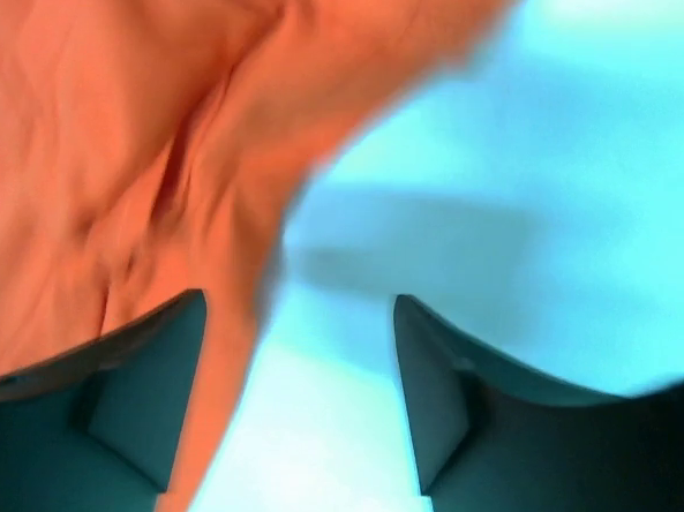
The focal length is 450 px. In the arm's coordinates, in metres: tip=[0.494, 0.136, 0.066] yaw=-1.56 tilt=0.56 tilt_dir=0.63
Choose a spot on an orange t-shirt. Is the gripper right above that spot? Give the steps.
Orange t-shirt: at (277, 62)
Spot straight below the gripper: (343, 245)
Offset right in the image ~ -0.023 m
Offset up in the image ~ 0.071 m
Image right, in the arm's axes = (cos(yaw), sin(yaw)) = (cos(-1.56), sin(-1.56)) = (0.011, -1.000)
Image up, in the arm's axes = (-sin(yaw), cos(yaw)) = (1.000, 0.011)
Move = offset right * image right + offset up * image up = -0.023 * (0.011, -1.000) + 0.071 * (1.000, 0.011) = (0.071, 0.024) m
Target = tip + move = (0.494, 0.136) + (0.071, 0.024) = (0.565, 0.160) m
Length of the move = sqrt(0.071**2 + 0.024**2) = 0.075 m
Lined up (within 0.02 m)? 0.075 >= 0.02, so no
